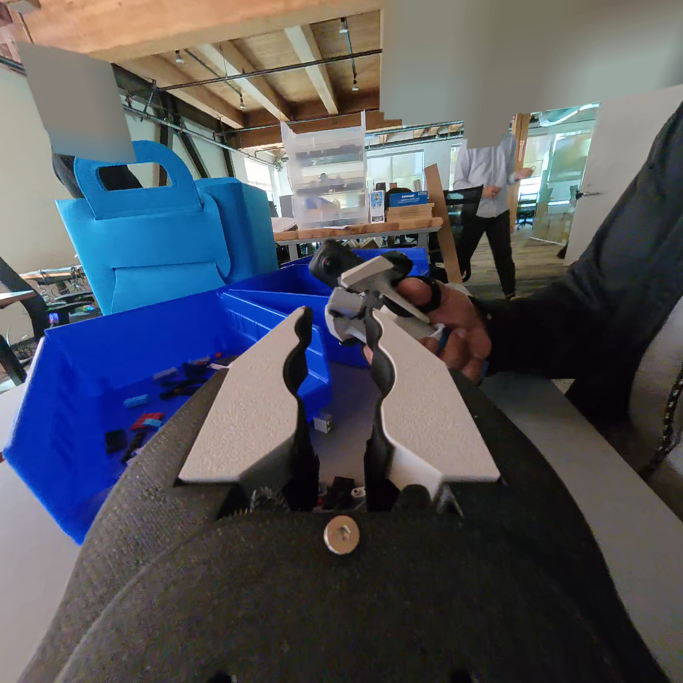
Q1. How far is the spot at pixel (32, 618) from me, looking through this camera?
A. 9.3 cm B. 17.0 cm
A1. B

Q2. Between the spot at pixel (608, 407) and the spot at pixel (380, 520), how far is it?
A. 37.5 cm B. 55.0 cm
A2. A

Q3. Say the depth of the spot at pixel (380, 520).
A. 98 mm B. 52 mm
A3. B

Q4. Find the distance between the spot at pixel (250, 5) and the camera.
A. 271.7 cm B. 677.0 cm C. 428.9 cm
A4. A

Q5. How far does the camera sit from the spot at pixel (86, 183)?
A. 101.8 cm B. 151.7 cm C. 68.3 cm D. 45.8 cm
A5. D

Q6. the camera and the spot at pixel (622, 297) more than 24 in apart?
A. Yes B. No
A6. B

